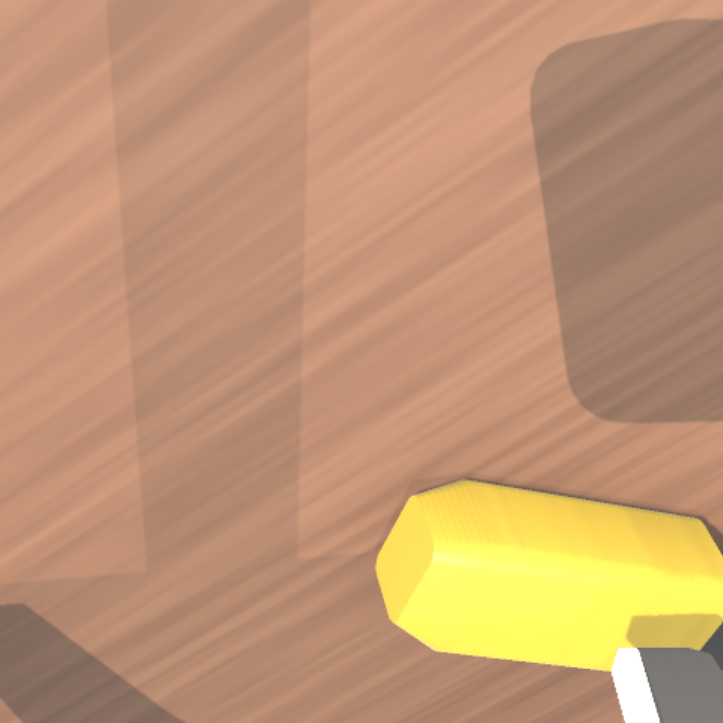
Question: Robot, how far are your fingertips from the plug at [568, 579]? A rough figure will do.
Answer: Looks like 3cm.

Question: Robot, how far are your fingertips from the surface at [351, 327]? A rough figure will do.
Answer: Looks like 4cm.

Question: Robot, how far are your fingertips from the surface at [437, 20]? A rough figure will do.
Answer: Looks like 7cm.

